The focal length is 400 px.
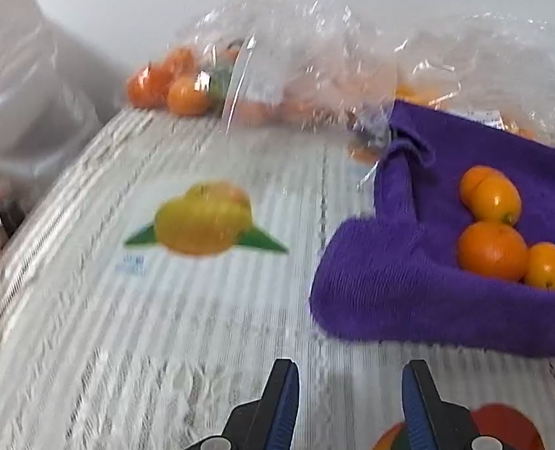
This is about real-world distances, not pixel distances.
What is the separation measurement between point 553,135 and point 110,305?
0.39 meters

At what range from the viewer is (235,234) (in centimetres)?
21.7

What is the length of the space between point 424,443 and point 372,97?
0.888 ft

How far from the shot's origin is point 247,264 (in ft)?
0.66

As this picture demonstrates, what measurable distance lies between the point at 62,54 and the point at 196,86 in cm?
27.3

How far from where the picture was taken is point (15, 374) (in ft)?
0.46

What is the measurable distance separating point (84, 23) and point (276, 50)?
0.28 meters

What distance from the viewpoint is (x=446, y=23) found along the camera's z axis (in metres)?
0.35

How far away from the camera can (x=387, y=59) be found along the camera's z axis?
316 millimetres

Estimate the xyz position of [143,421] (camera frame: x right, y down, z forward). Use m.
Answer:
(-0.053, 0.071, 0.133)

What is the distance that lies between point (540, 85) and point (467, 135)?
12.8 centimetres

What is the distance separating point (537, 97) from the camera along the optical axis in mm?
328

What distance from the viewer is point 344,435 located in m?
0.14

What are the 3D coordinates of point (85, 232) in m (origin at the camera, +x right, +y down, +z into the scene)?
(-0.109, 0.001, 0.209)

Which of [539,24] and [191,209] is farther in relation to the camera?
[539,24]

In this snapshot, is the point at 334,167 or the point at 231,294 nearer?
the point at 231,294

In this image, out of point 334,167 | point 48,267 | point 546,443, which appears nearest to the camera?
point 546,443

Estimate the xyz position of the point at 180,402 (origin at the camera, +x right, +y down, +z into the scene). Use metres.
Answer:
(-0.040, 0.066, 0.141)

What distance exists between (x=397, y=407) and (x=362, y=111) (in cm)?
21.6

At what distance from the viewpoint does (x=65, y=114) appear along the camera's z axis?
1.242ft

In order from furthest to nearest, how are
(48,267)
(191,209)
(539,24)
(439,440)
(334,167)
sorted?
(539,24), (334,167), (191,209), (48,267), (439,440)

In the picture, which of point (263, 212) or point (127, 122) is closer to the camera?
point (263, 212)

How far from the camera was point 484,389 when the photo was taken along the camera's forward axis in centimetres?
15.3
